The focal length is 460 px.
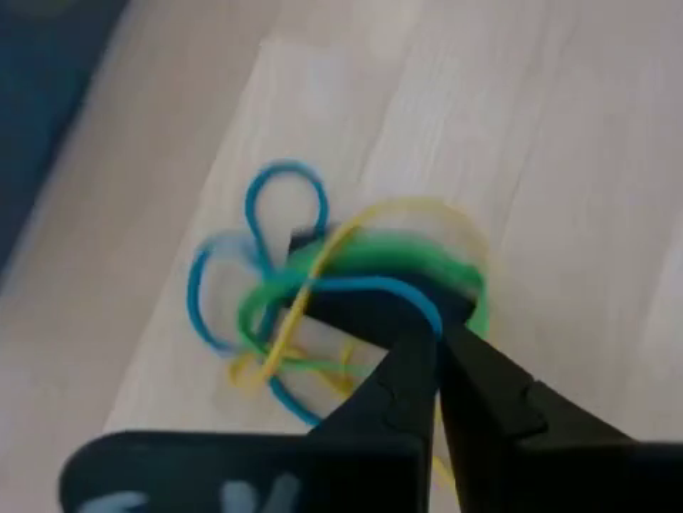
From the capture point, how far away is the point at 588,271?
0.430 feet

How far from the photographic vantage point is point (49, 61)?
143 millimetres

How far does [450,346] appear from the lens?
0.286 ft

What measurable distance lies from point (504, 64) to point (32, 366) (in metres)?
0.180

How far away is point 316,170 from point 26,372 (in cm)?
11.4

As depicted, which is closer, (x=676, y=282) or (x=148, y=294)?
(x=676, y=282)

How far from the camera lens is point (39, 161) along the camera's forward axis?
6.00 inches

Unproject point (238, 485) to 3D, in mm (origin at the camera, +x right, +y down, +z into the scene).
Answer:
(-8, 18, 36)

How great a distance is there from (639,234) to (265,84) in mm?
127

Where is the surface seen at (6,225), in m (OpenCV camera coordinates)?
(-0.103, -0.009, 0.150)

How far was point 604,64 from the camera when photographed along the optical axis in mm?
139

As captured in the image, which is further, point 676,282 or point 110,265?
point 110,265

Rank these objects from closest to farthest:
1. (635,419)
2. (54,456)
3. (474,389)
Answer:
(474,389)
(635,419)
(54,456)

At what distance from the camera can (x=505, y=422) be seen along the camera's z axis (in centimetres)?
6.0

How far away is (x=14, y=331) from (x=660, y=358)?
20.1cm

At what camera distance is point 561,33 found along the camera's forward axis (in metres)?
0.142

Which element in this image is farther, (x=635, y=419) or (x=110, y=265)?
(x=110, y=265)

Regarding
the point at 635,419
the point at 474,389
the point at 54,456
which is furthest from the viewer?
the point at 54,456

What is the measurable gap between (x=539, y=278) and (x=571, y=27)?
3.22 inches

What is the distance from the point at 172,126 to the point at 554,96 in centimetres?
12.5

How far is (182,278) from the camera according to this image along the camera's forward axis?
15.1 centimetres

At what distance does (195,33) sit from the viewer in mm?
163

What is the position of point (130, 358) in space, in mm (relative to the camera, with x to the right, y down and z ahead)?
(-66, 32, 150)
